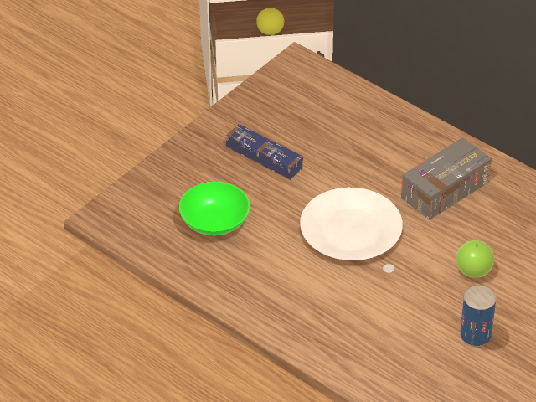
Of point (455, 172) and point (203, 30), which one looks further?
point (203, 30)

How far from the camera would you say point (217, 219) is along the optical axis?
4217mm

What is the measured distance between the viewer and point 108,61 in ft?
19.330

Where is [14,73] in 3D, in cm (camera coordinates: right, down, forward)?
(-77.8, -39.2, 585.4)

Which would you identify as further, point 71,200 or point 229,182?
point 71,200

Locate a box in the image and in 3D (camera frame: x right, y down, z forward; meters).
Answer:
(445,178), at (0.393, -0.049, 4.205)

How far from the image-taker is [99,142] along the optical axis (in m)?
5.630

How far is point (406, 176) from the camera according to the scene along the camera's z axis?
4.211 meters

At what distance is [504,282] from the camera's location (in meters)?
4.085

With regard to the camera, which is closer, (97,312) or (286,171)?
(286,171)

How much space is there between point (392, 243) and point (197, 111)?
1.696 m

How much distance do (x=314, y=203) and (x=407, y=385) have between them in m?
0.538

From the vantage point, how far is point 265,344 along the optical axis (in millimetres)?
3963

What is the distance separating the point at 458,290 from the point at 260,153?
0.577 meters

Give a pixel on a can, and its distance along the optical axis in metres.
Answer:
[477,315], 3.886 metres

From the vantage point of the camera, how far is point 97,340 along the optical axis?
508.1 cm

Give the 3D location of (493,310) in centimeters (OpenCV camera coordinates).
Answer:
(46.2, 22.4, 389.8)

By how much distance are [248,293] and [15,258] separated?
139.8 centimetres

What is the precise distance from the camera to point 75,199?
546.1 centimetres
